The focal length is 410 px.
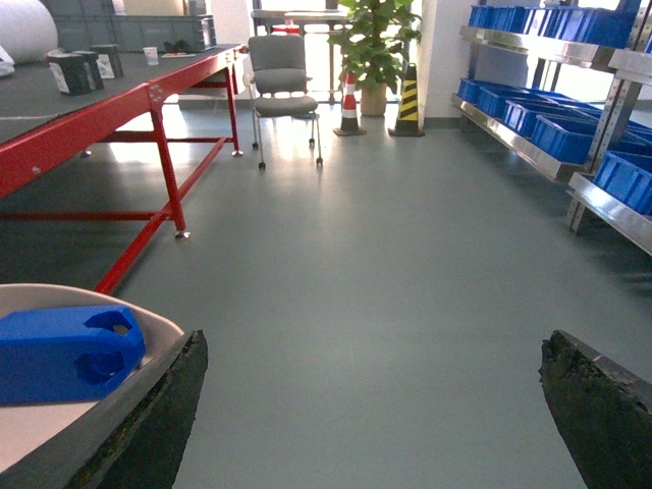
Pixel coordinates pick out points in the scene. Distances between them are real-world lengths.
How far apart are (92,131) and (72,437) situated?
5.104 ft

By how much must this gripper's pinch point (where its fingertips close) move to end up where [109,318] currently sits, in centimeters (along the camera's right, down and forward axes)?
(-15.9, 2.1, 16.7)

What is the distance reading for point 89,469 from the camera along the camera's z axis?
0.06m

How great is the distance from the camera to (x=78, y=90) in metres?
1.47

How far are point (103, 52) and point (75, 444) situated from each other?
7.202 feet

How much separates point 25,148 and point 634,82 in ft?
8.10

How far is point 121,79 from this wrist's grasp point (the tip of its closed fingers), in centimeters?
217.4

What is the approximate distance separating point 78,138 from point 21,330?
1271 millimetres

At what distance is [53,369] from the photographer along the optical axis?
24.2 cm

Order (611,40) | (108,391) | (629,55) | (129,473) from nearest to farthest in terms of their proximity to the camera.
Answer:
(129,473), (108,391), (629,55), (611,40)

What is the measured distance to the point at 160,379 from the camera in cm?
7.9

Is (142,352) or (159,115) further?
(159,115)

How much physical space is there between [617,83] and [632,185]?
0.56 metres

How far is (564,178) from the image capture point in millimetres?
2270

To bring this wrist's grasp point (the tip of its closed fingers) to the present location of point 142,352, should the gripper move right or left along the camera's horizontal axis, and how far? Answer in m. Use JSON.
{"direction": "left", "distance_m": 0.136}

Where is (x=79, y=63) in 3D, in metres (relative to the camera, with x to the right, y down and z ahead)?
(-0.922, -0.687, 1.449)

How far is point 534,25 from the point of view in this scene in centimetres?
257.8

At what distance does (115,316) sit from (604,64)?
7.943ft

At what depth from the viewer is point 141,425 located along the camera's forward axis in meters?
0.07

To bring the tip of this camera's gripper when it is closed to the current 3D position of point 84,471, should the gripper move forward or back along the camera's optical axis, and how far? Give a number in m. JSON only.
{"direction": "back", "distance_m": 0.041}

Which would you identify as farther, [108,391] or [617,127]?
[617,127]

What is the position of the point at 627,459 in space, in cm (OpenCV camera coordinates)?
(5.3, 3.7, 7.2)

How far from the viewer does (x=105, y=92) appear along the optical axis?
5.131 ft

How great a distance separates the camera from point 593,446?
0.262 ft

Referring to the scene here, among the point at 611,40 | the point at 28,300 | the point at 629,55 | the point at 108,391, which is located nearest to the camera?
the point at 108,391

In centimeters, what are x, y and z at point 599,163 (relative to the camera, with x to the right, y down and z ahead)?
(142.6, -48.2, 215.9)

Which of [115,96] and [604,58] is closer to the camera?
[115,96]
